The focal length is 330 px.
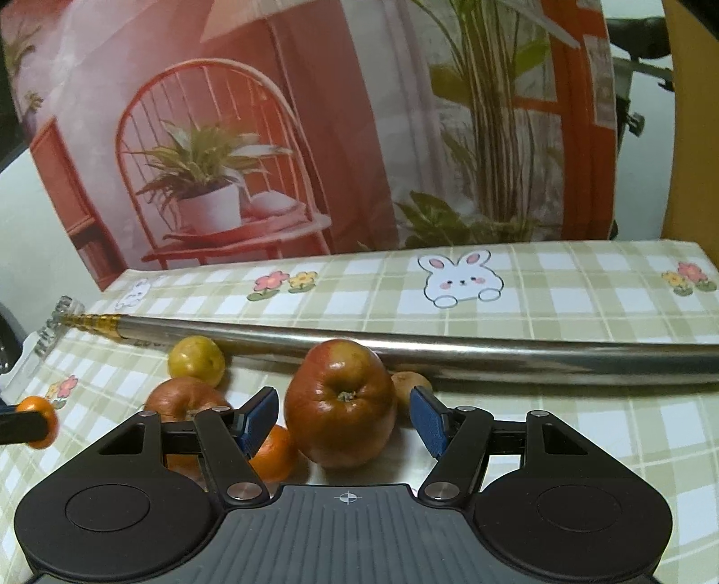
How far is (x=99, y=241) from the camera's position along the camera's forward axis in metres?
0.711

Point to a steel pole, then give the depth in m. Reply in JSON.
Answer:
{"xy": [494, 355], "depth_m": 0.195}

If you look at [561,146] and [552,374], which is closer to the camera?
[552,374]

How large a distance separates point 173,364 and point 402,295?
8.14 inches

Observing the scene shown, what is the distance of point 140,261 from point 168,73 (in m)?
0.479

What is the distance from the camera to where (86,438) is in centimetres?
26.0

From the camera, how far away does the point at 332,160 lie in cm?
50.7

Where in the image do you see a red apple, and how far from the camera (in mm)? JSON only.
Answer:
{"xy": [341, 402], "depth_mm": 157}

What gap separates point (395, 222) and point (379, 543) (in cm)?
56.2

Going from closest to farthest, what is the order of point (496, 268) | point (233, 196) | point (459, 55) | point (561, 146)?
1. point (496, 268)
2. point (459, 55)
3. point (561, 146)
4. point (233, 196)

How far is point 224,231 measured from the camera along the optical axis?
0.630m

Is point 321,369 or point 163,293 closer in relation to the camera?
point 321,369

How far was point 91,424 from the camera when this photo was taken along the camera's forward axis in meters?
0.274

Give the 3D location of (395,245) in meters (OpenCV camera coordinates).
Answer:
(0.089, -0.128, 0.593)

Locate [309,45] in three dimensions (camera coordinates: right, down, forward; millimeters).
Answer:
(-53, -397, 373)

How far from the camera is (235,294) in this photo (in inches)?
14.89

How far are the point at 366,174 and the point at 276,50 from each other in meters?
0.256

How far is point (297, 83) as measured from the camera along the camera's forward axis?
419 mm

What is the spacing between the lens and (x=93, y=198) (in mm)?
627
